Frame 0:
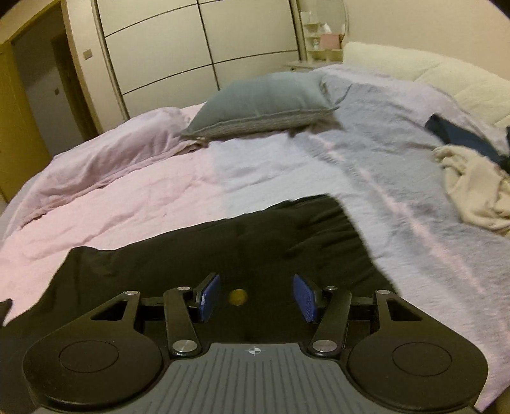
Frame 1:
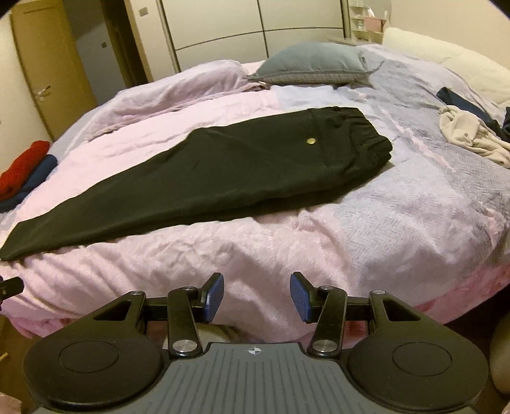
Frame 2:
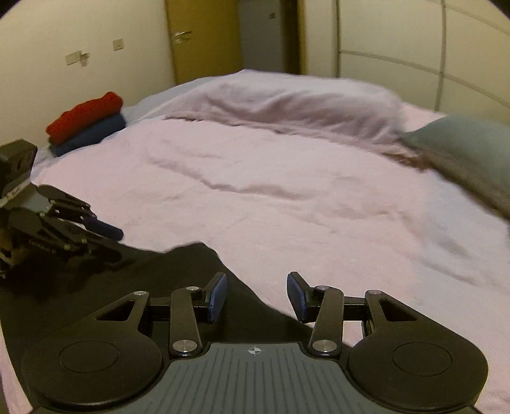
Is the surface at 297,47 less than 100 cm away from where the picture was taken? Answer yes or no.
No
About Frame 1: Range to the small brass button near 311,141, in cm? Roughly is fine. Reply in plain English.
About 38 cm.
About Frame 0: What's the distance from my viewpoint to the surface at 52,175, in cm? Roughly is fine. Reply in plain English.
It's 60 cm away.
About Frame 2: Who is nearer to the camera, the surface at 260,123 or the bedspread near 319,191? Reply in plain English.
The bedspread near 319,191 is closer to the camera.
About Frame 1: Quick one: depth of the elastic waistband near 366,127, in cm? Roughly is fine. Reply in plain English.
The camera is 35 cm from the elastic waistband near 366,127.
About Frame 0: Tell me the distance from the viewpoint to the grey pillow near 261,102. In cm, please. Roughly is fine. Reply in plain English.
About 57 cm.
